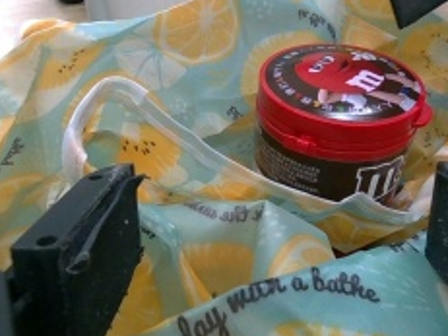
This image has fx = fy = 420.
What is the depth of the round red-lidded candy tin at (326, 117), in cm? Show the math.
Physical size ≈ 5.8 cm
Endpoints: (258, 95), (407, 144)
Apparent size = √((407 - 258)² + (144 - 95)²) = 157 px
Distance = focal length · physical size / apparent size = 420 · 5.8 / 157 = 15.5 cm
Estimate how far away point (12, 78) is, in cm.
13.4
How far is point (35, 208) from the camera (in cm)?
16.2
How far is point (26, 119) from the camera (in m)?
0.144
